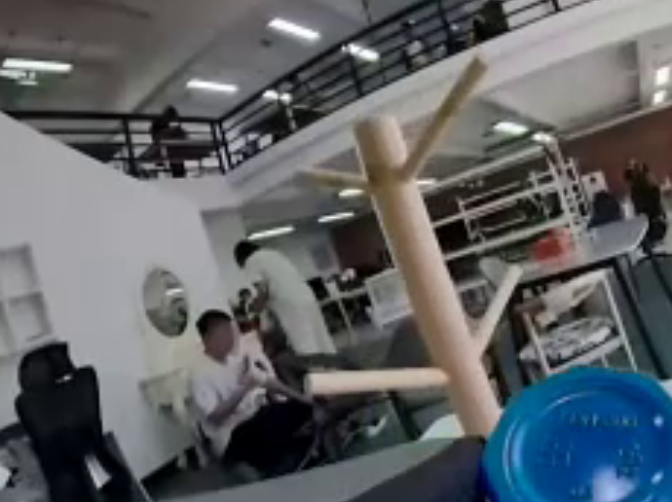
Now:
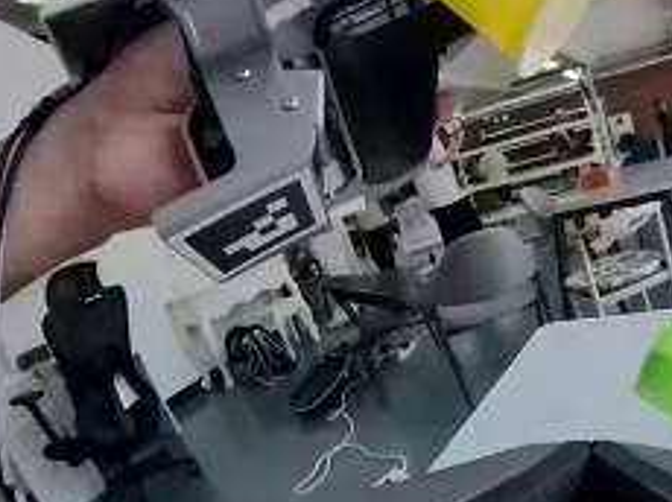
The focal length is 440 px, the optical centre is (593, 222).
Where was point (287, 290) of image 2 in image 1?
[260, 367]
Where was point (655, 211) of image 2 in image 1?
[601, 279]
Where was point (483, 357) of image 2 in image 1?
hidden
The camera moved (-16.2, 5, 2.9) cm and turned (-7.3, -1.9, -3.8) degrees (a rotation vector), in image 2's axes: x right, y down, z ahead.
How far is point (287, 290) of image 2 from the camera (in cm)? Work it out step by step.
Same point in image 1: (260, 367)
Lens distortion: too large to triangulate
Estimated depth ~ 340.9 cm
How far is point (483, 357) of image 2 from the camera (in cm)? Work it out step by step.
Same point in image 1: hidden, so can't triangulate
Estimated depth ~ 244.9 cm
